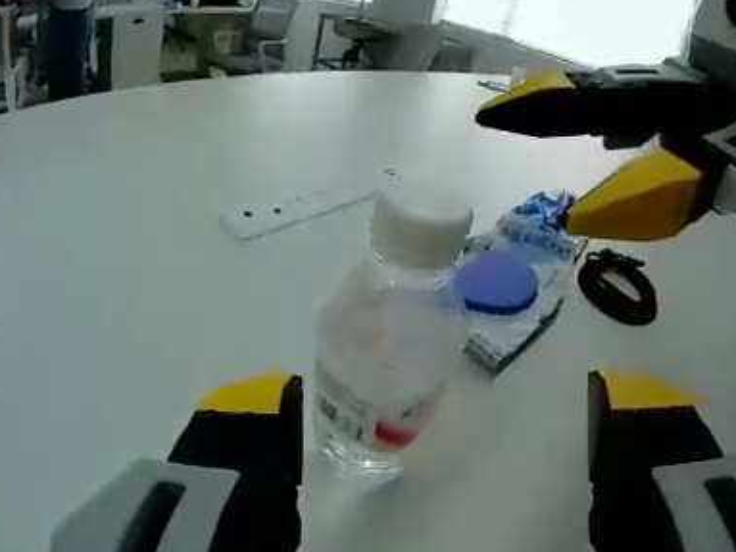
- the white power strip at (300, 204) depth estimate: 0.453 m
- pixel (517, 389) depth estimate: 0.289 m
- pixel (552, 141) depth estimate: 0.880 m
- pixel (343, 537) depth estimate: 0.191 m
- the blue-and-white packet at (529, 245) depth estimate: 0.428 m
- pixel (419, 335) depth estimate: 0.139 m
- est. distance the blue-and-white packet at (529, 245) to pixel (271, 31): 2.972 m
